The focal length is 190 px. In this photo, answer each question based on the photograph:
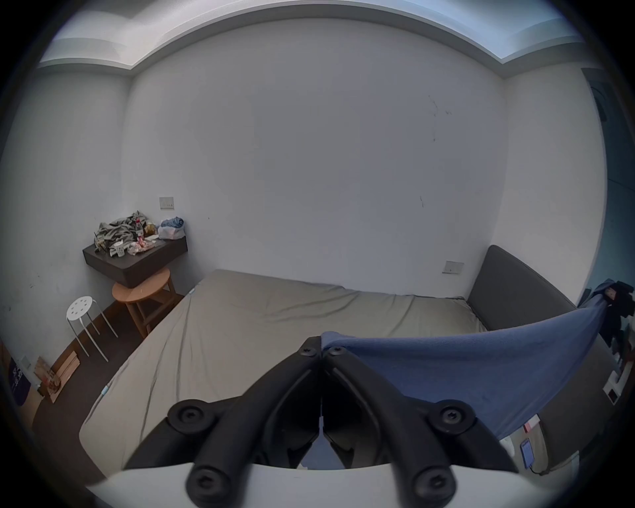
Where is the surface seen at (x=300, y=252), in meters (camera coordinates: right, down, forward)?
(-0.114, -0.013, 1.199)

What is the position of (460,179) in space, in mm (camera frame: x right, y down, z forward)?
(853, -452, 851)

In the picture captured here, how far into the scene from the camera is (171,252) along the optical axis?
113.8 centimetres

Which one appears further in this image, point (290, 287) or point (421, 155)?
point (290, 287)

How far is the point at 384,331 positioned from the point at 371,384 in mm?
981

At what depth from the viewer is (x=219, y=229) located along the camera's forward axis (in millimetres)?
1207

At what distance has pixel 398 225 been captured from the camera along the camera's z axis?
1.038m

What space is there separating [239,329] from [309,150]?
39.17 inches

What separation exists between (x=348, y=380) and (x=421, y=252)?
121.8 cm

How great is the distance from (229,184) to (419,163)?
3.726 ft

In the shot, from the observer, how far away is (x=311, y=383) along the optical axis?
78 millimetres

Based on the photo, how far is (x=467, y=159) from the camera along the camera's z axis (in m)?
0.788

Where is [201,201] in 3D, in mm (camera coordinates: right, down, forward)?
(-818, -375, 1128)

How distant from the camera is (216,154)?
0.969 metres

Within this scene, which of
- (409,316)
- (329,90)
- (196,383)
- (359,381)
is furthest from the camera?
(409,316)

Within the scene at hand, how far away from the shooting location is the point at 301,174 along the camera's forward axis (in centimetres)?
97.9

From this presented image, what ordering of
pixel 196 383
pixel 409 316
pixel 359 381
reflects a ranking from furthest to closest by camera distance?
pixel 409 316, pixel 196 383, pixel 359 381

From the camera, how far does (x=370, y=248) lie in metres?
1.126

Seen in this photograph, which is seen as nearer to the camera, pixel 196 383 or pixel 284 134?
pixel 196 383

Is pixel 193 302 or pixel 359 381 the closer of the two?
pixel 359 381

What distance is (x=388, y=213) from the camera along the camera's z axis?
1.016 metres

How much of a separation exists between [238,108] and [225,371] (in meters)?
1.356

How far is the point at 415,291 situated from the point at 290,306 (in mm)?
874
